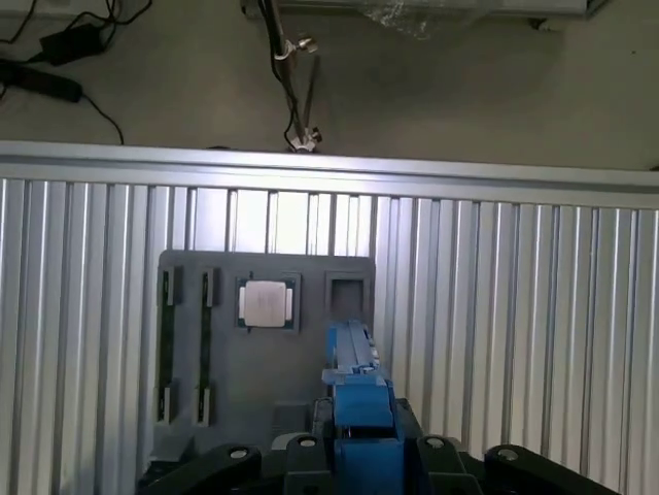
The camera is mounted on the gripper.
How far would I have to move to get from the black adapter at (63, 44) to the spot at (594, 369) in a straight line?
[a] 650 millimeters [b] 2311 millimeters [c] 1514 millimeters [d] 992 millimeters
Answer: [c] 1514 millimeters
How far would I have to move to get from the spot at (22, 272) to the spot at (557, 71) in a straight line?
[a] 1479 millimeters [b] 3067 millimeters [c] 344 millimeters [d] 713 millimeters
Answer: [a] 1479 millimeters
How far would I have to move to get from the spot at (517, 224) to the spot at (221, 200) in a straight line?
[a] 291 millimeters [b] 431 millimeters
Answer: [a] 291 millimeters
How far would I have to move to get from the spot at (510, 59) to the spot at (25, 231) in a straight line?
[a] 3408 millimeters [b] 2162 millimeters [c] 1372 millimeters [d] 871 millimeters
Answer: [c] 1372 millimeters
